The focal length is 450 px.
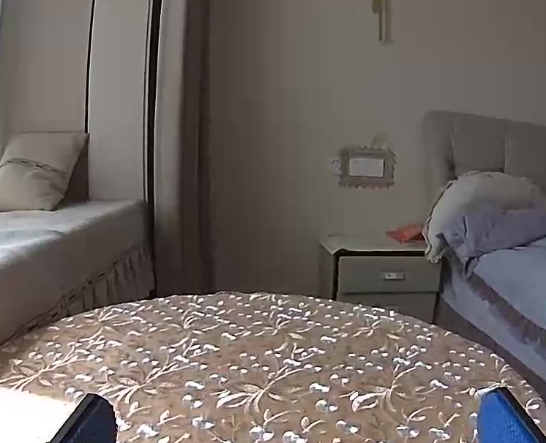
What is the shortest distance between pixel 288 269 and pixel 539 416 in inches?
69.88

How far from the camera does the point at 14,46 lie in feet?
5.333

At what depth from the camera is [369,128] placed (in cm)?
210.1

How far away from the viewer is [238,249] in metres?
2.146

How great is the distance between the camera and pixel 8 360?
0.545m

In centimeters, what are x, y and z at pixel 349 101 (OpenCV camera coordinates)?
(35.7, -57.5, 207.9)

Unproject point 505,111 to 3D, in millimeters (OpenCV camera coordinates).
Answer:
(1207, -612, 2106)

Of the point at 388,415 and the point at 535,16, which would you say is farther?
the point at 535,16

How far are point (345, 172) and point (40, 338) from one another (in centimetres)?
170.3

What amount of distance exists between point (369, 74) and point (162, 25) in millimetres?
1010

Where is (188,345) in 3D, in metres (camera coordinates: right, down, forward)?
(-0.126, 0.180, 0.637)

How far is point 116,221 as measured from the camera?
133.5 cm

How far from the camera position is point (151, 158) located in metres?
1.670

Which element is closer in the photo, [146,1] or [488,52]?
[146,1]

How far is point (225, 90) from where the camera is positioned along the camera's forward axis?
2.041 m

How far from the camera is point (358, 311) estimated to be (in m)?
0.784

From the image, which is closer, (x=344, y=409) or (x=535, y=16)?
(x=344, y=409)

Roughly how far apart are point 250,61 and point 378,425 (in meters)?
1.886

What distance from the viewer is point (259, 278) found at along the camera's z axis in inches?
85.40

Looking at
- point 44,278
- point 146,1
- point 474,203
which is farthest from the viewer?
point 474,203

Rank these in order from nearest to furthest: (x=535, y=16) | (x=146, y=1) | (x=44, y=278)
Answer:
(x=44, y=278) → (x=146, y=1) → (x=535, y=16)

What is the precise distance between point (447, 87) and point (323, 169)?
2.518 ft

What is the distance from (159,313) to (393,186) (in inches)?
63.63
